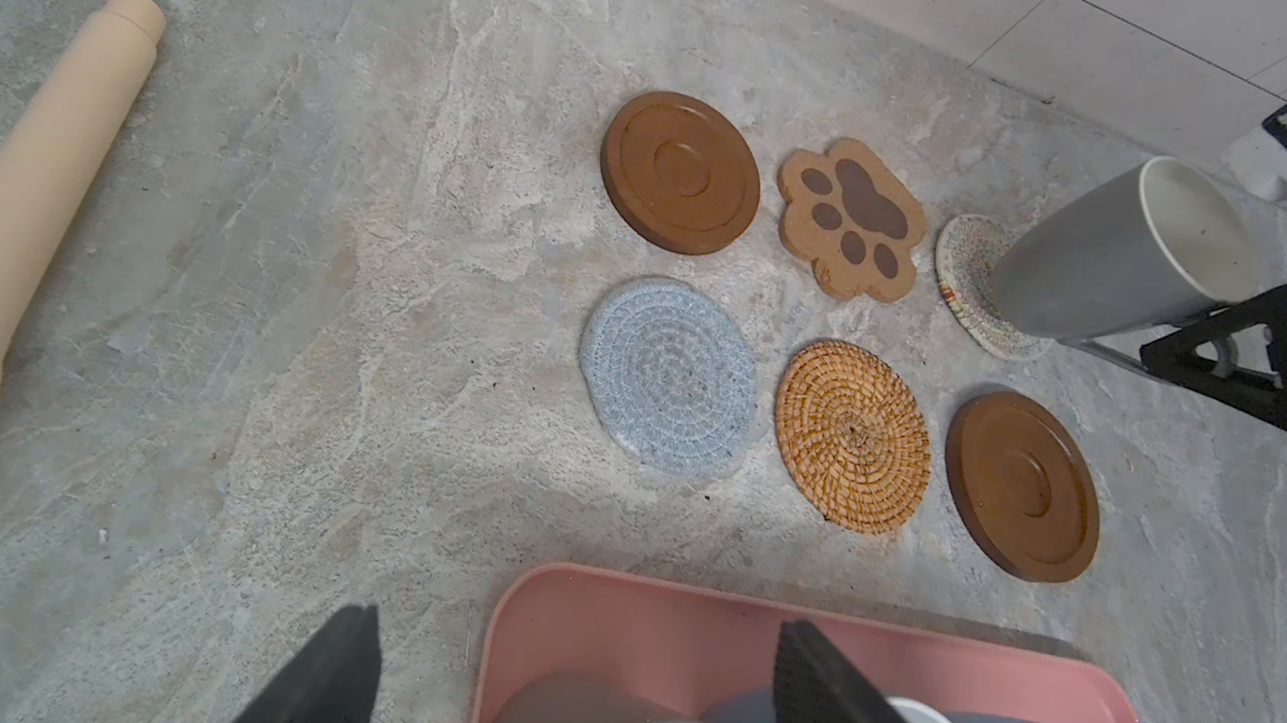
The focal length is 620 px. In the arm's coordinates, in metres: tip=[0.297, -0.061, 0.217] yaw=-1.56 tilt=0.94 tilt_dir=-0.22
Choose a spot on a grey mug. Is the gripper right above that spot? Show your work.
Grey mug: at (1100, 261)
Where the gripper would land: (427, 615)
Error right in the picture: about 0.346 m
Error up in the picture: about 0.162 m
Picture right, in the arm's axes = (cos(yaw), sin(yaw)) = (cos(-1.56), sin(-1.56)) = (0.011, -1.000)
Picture up, in the arm's axes = (-sin(yaw), cos(yaw)) = (1.000, 0.011)
Move = error right * picture right + error up * picture up = 0.346 * (0.011, -1.000) + 0.162 * (1.000, 0.011) = (0.166, -0.344) m
Goal = tip + move = (0.297, -0.061) + (0.166, -0.344) = (0.463, -0.405) m
Length of the move = sqrt(0.166^2 + (-0.344)^2) = 0.382 m
Lined up (within 0.02 m)? 0.382 >= 0.02, so no
